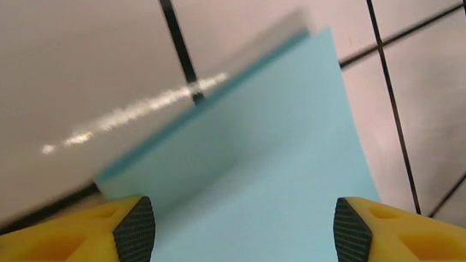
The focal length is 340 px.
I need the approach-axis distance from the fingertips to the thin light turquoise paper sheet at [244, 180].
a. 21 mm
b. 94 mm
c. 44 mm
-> a
